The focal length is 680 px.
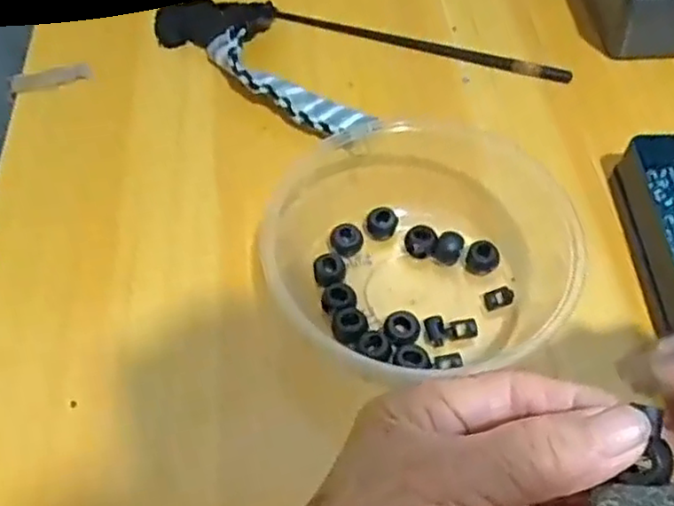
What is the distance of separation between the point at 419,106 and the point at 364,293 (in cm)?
14.3

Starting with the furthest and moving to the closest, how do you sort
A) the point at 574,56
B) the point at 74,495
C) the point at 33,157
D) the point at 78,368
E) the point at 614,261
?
the point at 574,56, the point at 33,157, the point at 614,261, the point at 78,368, the point at 74,495

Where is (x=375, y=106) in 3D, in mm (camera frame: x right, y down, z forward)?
(25, -94, 435)

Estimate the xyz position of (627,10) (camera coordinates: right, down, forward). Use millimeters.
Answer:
(183, -153, 426)

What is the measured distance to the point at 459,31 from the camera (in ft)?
1.574

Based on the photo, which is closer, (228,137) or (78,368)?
(78,368)

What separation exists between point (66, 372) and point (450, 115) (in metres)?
0.268

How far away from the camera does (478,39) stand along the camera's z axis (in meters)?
0.474

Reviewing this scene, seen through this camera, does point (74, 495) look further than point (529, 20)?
No

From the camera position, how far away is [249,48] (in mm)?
475

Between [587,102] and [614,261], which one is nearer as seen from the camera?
[614,261]

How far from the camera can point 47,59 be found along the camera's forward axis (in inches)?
18.46

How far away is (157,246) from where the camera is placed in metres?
0.377

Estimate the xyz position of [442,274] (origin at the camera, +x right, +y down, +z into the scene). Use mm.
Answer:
(57, 12, 364)

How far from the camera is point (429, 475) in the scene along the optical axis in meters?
0.186

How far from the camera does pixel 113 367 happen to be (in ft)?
1.101

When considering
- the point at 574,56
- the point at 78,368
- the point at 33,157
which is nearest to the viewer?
the point at 78,368

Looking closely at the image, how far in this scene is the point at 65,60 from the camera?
47.1cm

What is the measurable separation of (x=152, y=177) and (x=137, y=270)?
6.8 centimetres

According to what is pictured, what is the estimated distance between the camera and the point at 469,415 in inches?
8.71

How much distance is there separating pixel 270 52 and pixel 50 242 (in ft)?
0.658

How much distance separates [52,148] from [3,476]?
0.671ft

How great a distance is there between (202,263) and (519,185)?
0.188 metres
